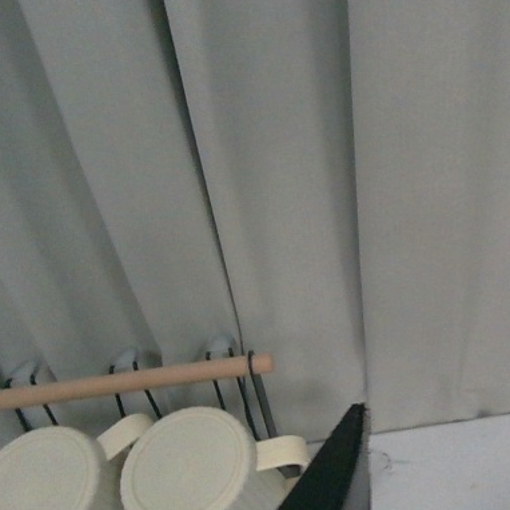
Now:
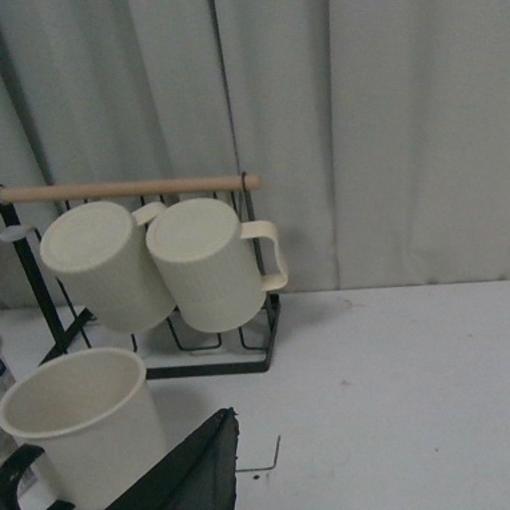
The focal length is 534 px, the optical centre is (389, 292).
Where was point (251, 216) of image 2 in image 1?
[262, 401]
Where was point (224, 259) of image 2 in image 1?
[237, 509]
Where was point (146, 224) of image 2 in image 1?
[120, 458]
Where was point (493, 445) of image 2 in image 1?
out of view
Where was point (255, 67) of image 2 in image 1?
[255, 206]
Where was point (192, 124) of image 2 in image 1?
[173, 281]
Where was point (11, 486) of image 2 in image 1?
out of view
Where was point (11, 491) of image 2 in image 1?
out of view
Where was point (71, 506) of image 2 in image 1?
out of view
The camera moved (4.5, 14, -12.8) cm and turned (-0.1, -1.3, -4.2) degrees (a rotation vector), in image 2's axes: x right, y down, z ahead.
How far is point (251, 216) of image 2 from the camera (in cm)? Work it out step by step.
In image 1: (262, 401)
Lens distortion: small
Without the rotation = (262, 401) rotated by (0.1, 1.3, 4.2) degrees = (267, 390)
Shift in y = 390 − 216 = 174 px
Pixels from centre = 390 − 292 = 98 px
Depth = (focal length × move down − pixels from centre × move ahead) ÷ shift = (534 × 14 − 98 × (-12.8)) ÷ 174 = (7476 − (-1254.4)) ÷ 174 = 8730.4 ÷ 174 = 50.2 cm
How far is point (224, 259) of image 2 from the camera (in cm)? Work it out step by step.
In image 1: (237, 509)
Lens distortion: small
Without the rotation = (237, 509) rotated by (0.1, 1.3, 4.2) degrees = (235, 495)
Shift in y = 495 − 259 = 236 px
Pixels from centre = 495 − 292 = 203 px
Depth = (focal length × move down − pixels from centre × move ahead) ÷ shift = (534 × 14 − 203 × (-12.8)) ÷ 236 = (7476 − (-2598.4)) ÷ 236 = 10074.4 ÷ 236 = 42.7 cm
